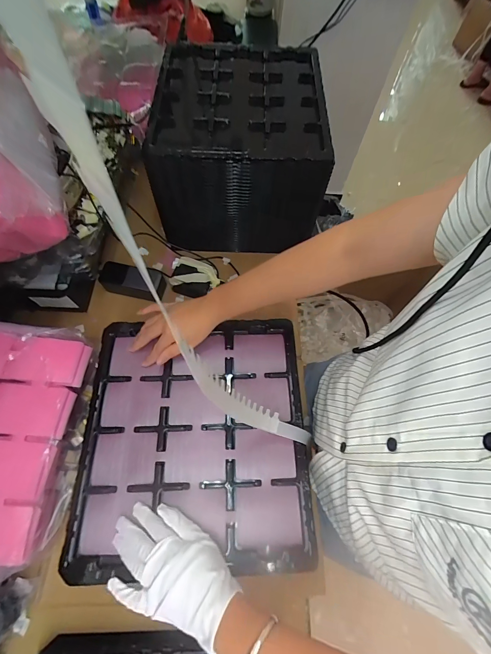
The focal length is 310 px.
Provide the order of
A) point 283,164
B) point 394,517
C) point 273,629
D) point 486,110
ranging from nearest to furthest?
point 394,517 → point 273,629 → point 283,164 → point 486,110

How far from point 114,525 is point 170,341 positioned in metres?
0.268

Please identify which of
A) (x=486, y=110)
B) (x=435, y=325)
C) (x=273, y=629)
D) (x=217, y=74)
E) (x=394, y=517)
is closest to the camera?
(x=435, y=325)

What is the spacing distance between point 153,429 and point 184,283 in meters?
0.304

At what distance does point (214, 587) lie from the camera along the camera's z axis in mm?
353

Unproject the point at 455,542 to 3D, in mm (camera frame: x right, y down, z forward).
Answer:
(142, 145, 208)

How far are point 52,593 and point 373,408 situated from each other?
557mm

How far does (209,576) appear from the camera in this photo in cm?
36.1

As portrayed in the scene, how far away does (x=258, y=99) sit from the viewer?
0.585 metres

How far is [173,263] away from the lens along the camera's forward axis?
0.731 meters

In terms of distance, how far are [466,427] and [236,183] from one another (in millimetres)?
545

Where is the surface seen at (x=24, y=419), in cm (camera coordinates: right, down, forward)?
(-33.0, 13.9, 46.0)

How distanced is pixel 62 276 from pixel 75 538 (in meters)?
0.455

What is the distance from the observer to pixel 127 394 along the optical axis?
510 mm

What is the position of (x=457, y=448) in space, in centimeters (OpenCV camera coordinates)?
(15.2, 8.7, 22.1)

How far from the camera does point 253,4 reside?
1121mm

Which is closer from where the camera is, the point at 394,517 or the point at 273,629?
the point at 394,517

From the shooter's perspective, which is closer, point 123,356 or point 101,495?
point 101,495

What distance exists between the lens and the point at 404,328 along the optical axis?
0.295 metres

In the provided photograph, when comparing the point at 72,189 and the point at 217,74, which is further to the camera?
the point at 217,74

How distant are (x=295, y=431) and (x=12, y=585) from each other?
18.10 inches

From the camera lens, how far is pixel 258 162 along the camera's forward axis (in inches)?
20.92

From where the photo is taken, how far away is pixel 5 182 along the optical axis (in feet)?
1.194
